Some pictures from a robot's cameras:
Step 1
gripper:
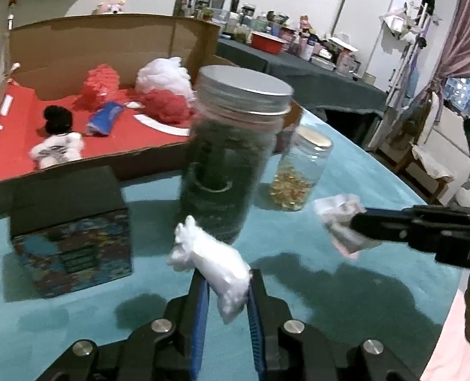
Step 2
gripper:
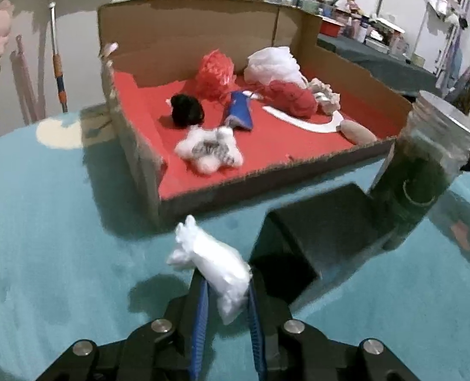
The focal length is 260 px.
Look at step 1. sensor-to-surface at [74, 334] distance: 12 cm.
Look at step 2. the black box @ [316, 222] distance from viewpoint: 12 cm.
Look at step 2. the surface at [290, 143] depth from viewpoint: 28 cm.
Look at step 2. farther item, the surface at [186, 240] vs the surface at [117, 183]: The surface at [117, 183].
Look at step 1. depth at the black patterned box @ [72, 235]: 11 cm.
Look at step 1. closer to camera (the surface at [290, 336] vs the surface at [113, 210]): The surface at [290, 336].
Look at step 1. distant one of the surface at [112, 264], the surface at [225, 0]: The surface at [225, 0].
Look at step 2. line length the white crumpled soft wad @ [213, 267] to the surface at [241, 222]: 9 cm.
